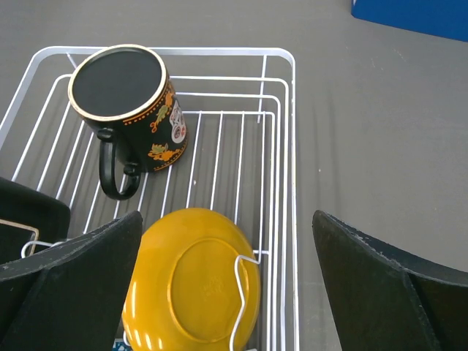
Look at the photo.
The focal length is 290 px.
distance camera the mug seen at (121,89)
Round it. Reply in plain English.
Answer: Around 29 centimeters.
To pick up the mug seen at (121,89), how wide is it across? Round it. Reply in plain English.
Answer: Looks like 9 centimeters.
Not the pixel distance, the real one: how far is the yellow plate seen at (183,305) from the mug seen at (121,89)? Round it. Reply in plain English.
Answer: About 21 centimeters apart.
